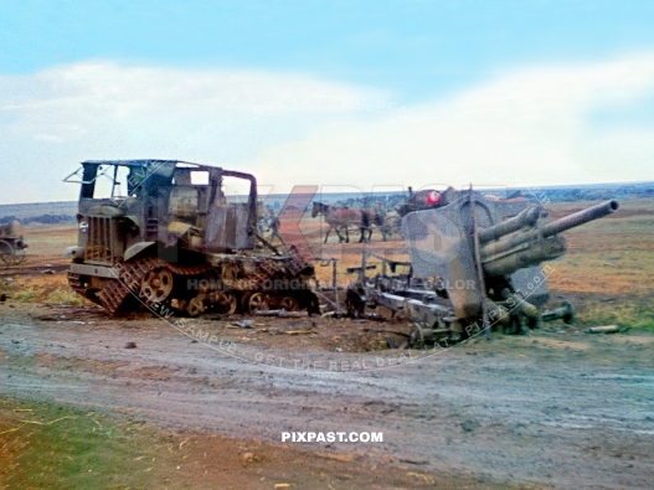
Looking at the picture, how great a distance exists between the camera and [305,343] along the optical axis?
27.8 ft

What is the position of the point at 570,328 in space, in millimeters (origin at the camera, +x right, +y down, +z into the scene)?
(3332, 1139, 9068)

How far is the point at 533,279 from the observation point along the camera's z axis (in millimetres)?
9228

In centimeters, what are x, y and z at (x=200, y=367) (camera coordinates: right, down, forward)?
(-132, 129, 689)

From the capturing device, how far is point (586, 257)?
19644 mm

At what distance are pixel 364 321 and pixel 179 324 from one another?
2853mm

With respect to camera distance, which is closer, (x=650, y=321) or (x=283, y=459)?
(x=283, y=459)

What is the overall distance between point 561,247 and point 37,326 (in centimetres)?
740

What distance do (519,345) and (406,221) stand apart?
2112mm

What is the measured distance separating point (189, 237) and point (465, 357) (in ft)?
18.7

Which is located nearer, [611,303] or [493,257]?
[493,257]

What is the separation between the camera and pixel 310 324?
32.2ft

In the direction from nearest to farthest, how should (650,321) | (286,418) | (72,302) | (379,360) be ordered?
(286,418) → (379,360) → (650,321) → (72,302)

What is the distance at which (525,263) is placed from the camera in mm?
7958

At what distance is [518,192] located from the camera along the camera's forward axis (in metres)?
8.94

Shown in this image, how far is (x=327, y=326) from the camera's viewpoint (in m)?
9.57

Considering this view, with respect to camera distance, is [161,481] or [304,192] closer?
[161,481]

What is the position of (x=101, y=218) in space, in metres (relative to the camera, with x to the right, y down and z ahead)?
(-3.82, -0.44, 11.12)

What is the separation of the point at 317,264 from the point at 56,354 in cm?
1147

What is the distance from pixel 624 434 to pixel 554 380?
4.76 feet

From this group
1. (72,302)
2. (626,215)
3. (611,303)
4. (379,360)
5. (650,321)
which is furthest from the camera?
(626,215)

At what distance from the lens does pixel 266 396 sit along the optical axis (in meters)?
5.67

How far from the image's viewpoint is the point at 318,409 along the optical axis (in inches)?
204
